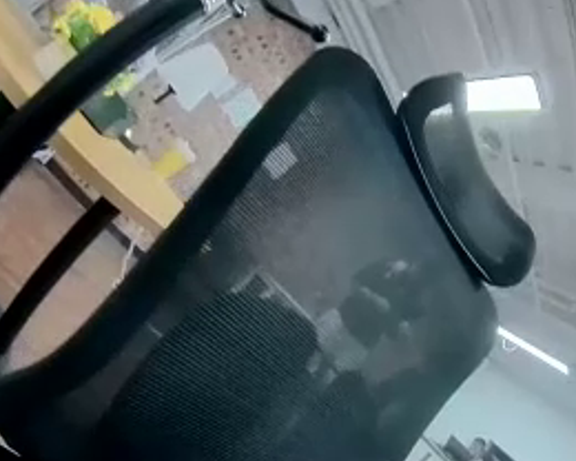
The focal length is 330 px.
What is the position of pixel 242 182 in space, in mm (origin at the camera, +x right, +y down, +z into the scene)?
(-39, -41, 297)

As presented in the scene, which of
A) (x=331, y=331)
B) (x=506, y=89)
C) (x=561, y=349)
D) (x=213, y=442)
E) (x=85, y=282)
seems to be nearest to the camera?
(x=213, y=442)

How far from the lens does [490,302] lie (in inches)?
17.24

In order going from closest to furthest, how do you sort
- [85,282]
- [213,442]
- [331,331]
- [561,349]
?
1. [213,442]
2. [331,331]
3. [85,282]
4. [561,349]

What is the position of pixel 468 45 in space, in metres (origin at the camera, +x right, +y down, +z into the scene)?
(0.987, -1.148, 1.718)

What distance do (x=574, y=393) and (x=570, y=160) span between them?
8.593ft

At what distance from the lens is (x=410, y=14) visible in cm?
195.1

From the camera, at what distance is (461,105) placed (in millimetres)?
379

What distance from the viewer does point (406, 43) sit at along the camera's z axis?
2140 millimetres

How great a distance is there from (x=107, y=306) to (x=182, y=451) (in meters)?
0.15

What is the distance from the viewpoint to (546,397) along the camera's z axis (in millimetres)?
2607

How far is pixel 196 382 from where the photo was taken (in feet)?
0.90

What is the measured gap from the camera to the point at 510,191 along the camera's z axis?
203.5cm

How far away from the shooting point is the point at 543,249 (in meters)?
2.16

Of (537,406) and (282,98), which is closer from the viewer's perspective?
(282,98)

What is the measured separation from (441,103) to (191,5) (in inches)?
11.37

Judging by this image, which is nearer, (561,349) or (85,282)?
(85,282)

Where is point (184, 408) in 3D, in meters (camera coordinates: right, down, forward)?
(-0.096, 0.149, 0.270)

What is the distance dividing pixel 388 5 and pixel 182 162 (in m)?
1.92

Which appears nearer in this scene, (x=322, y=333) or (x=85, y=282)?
(x=322, y=333)

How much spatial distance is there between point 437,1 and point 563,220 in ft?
5.51

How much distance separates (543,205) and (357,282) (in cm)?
225.1

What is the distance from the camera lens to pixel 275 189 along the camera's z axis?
31.2cm
